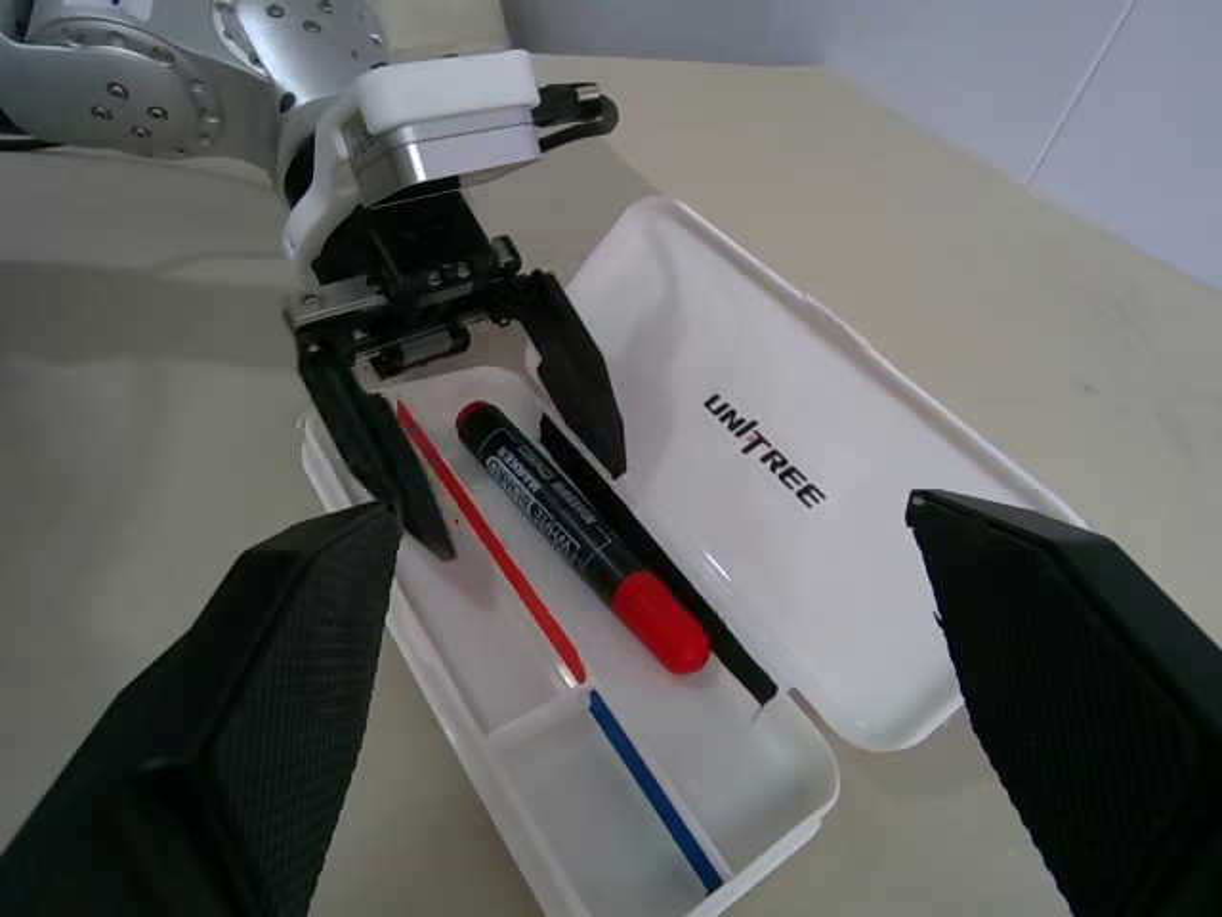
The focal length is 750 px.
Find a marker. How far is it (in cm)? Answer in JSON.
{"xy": [642, 602], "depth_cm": 24.5}
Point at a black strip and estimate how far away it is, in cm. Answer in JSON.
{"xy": [732, 654], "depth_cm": 24.6}
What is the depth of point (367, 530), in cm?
9.0
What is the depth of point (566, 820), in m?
0.197
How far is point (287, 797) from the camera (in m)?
0.066
